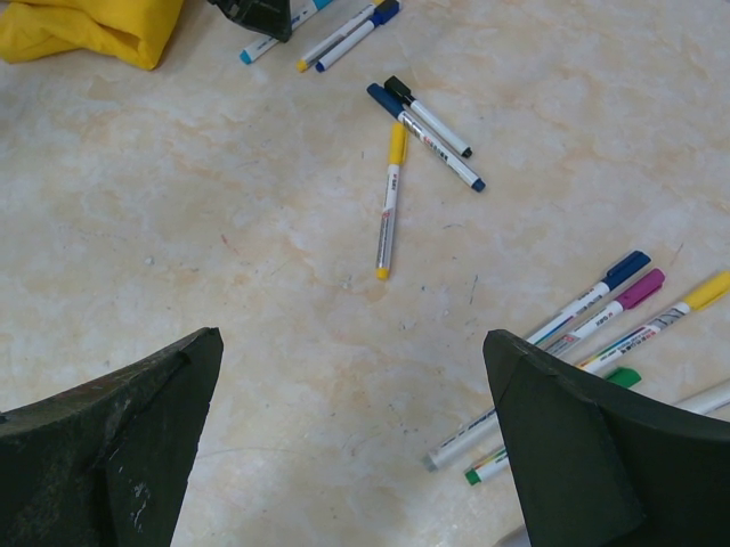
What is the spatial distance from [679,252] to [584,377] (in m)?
0.315

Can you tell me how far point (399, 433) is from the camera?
12.74 inches

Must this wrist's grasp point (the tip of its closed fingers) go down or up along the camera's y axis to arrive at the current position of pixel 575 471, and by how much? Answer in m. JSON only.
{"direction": "down", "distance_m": 0.019}

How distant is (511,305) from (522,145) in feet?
0.472

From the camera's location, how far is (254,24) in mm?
401

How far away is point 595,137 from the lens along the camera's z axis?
38.1 cm

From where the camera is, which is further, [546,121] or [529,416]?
[546,121]

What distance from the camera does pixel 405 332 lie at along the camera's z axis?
0.345 m

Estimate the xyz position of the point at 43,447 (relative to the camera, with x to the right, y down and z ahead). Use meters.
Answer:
(-0.048, 0.026, 0.066)

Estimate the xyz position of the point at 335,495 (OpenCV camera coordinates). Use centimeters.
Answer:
(-2.0, 15.4, 31.5)

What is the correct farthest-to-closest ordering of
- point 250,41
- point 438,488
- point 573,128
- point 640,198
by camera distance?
point 250,41, point 573,128, point 640,198, point 438,488

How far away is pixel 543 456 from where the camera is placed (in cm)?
10.5

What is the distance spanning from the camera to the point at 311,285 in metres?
0.363

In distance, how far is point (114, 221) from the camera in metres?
0.398

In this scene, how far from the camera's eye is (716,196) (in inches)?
14.00

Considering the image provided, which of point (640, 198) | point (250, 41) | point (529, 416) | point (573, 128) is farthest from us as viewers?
point (250, 41)

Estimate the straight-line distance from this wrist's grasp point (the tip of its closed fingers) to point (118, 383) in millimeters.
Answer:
73

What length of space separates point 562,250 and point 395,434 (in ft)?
0.636

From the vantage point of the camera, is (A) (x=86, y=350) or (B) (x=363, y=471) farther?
(A) (x=86, y=350)

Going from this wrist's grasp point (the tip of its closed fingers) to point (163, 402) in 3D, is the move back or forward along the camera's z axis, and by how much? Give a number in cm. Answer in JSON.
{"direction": "back", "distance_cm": 4.2}

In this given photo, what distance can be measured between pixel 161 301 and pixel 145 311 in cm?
1.5

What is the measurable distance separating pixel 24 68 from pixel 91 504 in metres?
0.555

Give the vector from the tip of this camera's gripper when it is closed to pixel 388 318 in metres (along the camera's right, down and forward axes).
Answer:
(0.022, 0.012, 0.201)

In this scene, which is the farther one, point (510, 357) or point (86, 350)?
point (86, 350)

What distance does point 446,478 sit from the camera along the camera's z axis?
1.023ft

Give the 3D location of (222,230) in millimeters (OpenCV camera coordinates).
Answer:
(-122, -40, 385)
